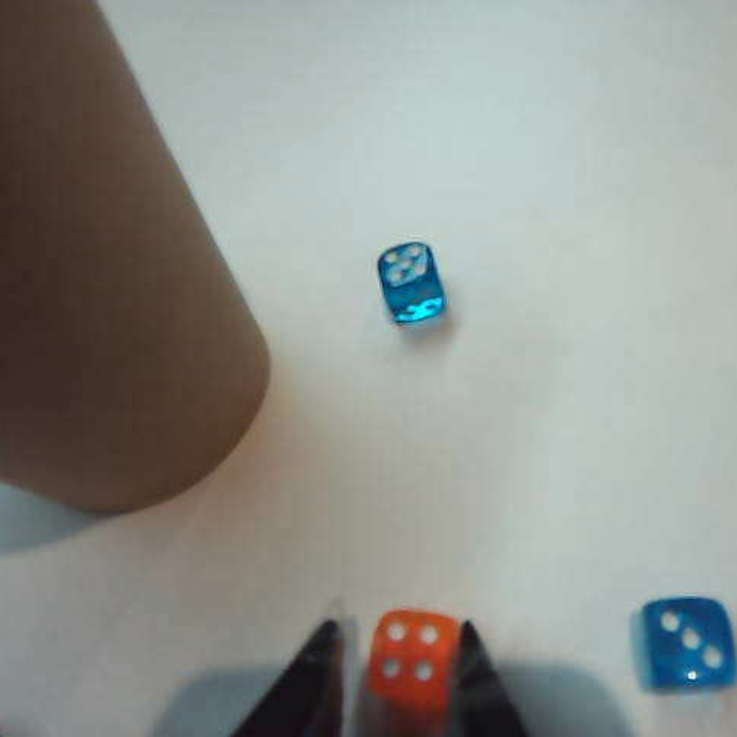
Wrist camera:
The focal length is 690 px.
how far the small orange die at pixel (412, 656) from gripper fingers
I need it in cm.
0.6 centimetres
